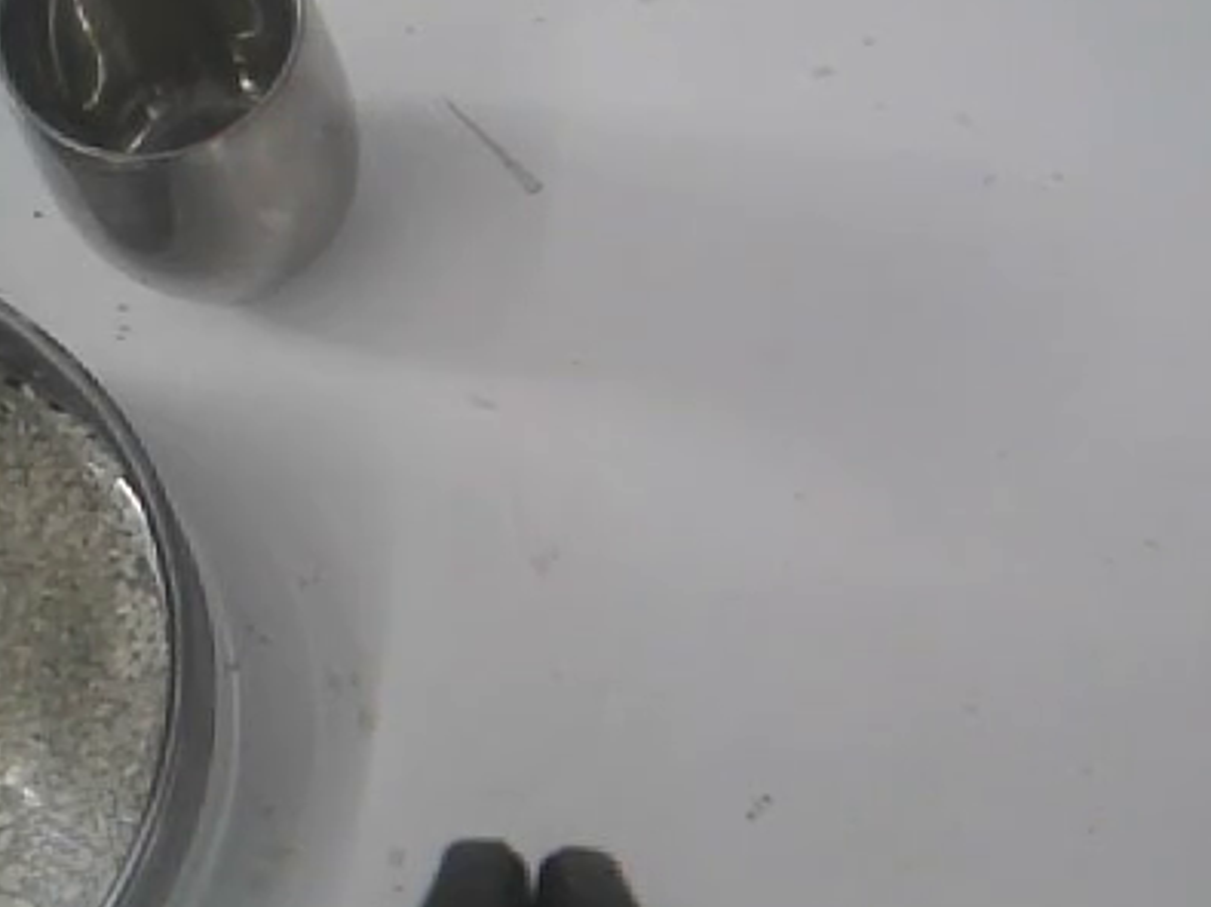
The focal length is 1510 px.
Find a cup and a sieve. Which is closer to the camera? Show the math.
Cup: at (173, 84), depth: about 40.5 cm
Sieve: at (200, 715), depth: about 36.7 cm
Depths: 36.7 < 40.5
Closer to the camera: sieve
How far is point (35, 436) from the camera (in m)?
0.404
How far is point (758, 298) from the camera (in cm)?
41.2
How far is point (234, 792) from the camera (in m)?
0.380
